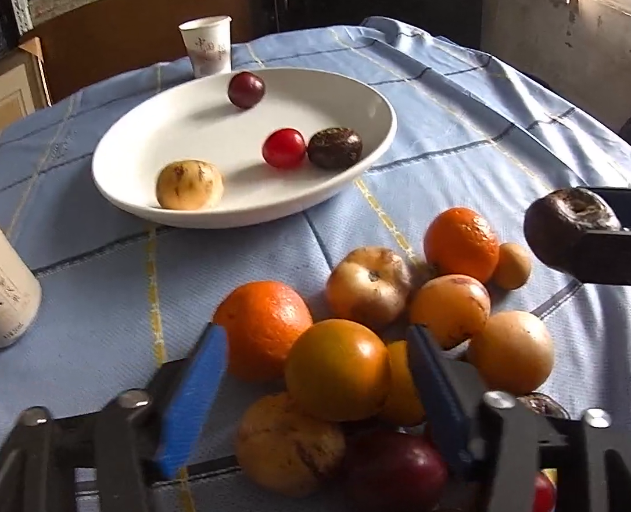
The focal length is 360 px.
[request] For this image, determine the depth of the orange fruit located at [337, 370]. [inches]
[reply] 4.3 inches
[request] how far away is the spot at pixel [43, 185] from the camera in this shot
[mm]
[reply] 294 millimeters
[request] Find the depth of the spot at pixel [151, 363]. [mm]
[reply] 172 millimeters
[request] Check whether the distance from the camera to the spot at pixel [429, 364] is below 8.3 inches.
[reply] yes
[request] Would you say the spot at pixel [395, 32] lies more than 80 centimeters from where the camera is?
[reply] no
